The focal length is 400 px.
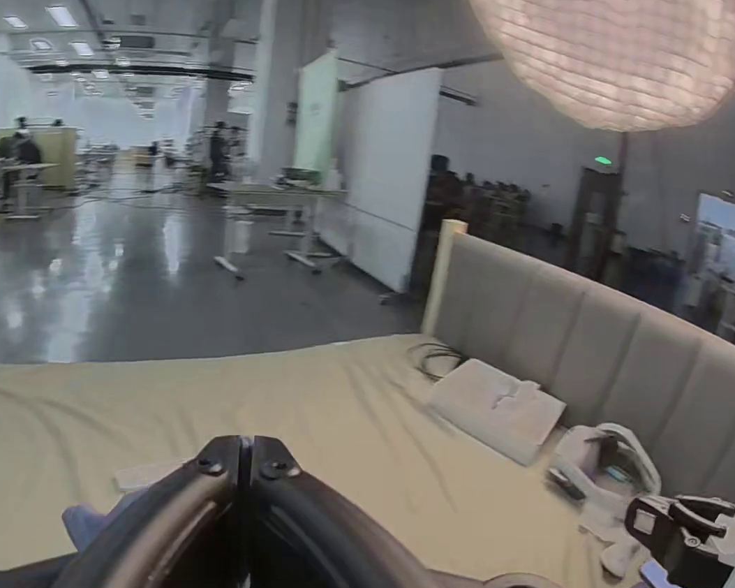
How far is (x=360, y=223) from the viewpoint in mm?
3778

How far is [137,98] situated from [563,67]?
6774 mm

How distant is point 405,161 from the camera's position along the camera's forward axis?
10.051 feet

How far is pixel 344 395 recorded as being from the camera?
3.079 feet

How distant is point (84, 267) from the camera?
269.7 centimetres

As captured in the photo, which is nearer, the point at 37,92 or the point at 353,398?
the point at 353,398

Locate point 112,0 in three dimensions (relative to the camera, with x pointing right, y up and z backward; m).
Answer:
(-4.047, 5.162, -4.544)

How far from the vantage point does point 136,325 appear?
2.006 m

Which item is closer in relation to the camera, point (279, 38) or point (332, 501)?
point (332, 501)

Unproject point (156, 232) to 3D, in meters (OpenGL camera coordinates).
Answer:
(-2.383, 0.695, -4.019)

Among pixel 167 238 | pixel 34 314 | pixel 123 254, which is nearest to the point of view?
pixel 34 314

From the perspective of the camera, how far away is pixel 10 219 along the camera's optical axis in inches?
140.19

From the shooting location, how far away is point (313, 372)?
1016mm

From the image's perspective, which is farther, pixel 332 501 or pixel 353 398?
pixel 353 398

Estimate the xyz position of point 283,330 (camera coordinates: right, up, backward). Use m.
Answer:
(-0.496, -0.223, -2.336)

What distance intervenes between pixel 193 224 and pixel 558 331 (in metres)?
4.572

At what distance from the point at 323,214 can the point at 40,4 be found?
20.164 ft

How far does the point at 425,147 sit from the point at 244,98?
485.8 cm

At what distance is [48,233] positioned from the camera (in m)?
3.347

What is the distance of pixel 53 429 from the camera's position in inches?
22.23

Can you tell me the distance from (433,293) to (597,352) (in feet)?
2.008

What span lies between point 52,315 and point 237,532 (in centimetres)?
257.2

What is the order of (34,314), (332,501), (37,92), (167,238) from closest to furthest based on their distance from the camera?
(332,501) < (34,314) < (167,238) < (37,92)
